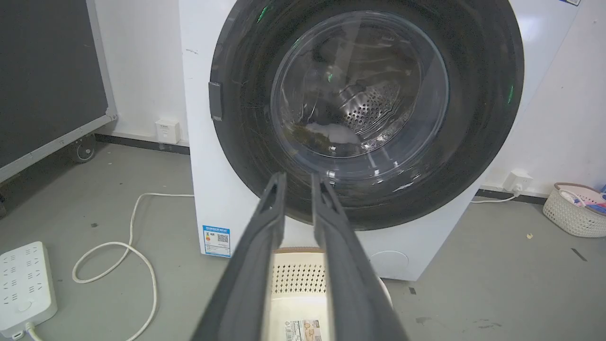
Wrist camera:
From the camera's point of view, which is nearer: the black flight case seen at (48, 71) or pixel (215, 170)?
Pixel (215, 170).

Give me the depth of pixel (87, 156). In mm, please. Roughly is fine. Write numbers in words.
Nine hundred sixty-three millimetres.

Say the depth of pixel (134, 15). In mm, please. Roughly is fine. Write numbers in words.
Eight hundred twenty-five millimetres.

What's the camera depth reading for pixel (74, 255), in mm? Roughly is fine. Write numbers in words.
Six hundred one millimetres.

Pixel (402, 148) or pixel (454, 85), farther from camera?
Pixel (402, 148).

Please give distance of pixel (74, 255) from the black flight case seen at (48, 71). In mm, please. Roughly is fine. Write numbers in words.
Five hundred eighty-nine millimetres.

